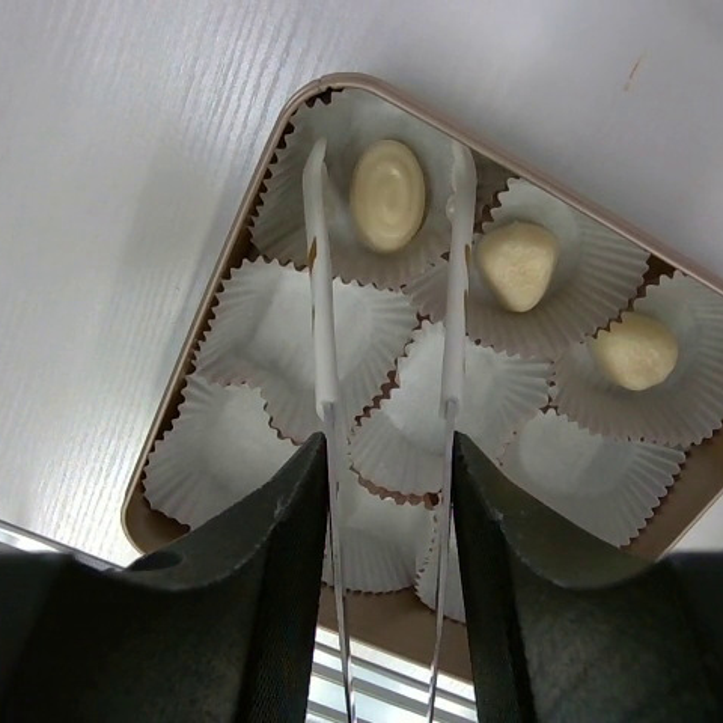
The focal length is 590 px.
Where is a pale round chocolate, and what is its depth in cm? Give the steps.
Pixel: (387, 196)
Endpoints: (388, 140), (388, 252)
Apparent size = 252 − 140 = 112 px
True size ≈ 3.7 cm
Depth = focal length × true size / apparent size = 590 × 3.7 / 112 = 19.5 cm
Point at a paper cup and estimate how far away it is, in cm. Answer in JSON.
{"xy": [678, 413], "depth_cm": 22.6}
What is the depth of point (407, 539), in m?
0.25
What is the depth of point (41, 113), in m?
0.21
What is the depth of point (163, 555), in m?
0.08
